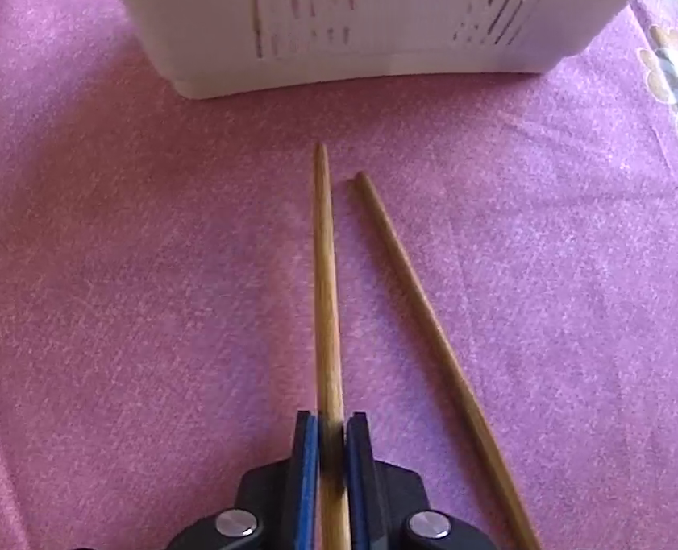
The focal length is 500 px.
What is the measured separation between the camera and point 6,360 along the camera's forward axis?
12.8 centimetres

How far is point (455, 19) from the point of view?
0.118 metres

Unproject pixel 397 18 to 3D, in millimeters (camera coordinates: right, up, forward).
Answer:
(15, 66, 115)

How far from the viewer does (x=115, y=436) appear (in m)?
0.128

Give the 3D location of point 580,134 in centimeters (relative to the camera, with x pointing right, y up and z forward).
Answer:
(8.4, 5.0, 15.4)

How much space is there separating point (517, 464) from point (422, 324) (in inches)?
2.07

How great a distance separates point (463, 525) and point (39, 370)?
12.5 centimetres

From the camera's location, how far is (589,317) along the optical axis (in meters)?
0.144

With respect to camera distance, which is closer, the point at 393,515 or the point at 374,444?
the point at 393,515

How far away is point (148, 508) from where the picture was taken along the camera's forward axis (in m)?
0.125

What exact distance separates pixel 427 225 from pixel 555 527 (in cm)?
10.5

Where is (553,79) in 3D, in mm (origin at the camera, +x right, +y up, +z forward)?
(77, 71, 157)

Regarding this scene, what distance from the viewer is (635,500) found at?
13.6 cm

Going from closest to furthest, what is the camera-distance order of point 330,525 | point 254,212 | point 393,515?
point 393,515 < point 330,525 < point 254,212

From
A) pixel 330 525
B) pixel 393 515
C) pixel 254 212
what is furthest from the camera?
pixel 254 212

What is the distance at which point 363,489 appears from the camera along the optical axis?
8.9 centimetres

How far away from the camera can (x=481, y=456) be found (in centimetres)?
13.5

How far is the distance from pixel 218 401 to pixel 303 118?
0.087m

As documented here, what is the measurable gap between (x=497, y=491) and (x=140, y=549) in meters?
0.109

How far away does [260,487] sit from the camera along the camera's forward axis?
9.2 cm

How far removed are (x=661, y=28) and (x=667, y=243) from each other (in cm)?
10.5

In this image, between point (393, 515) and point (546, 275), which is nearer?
point (393, 515)
